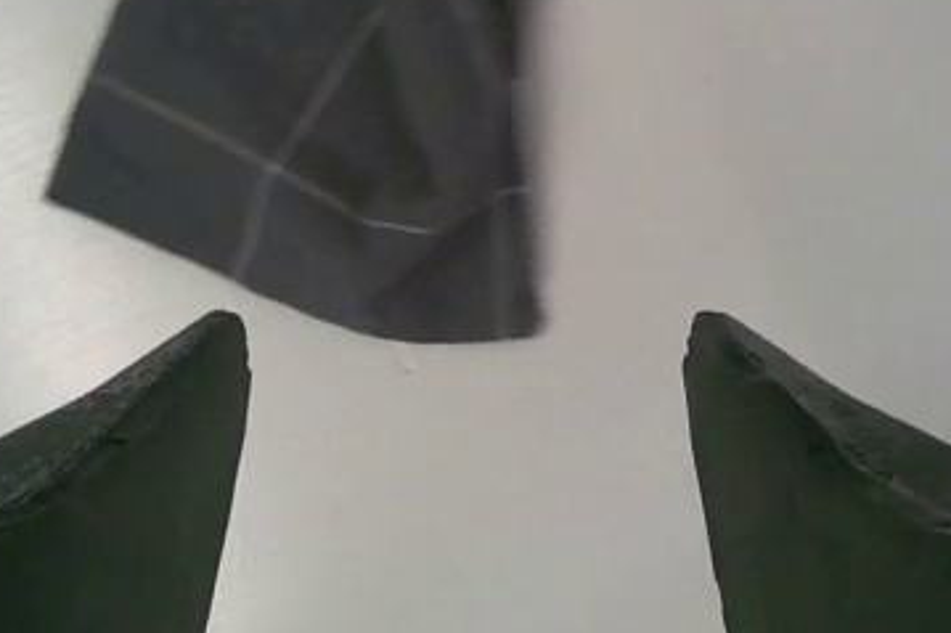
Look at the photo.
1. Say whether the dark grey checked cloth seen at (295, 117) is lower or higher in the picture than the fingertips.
Higher.
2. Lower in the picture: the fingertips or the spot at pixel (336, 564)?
The spot at pixel (336, 564).
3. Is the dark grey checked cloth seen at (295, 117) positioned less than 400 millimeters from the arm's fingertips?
Yes.
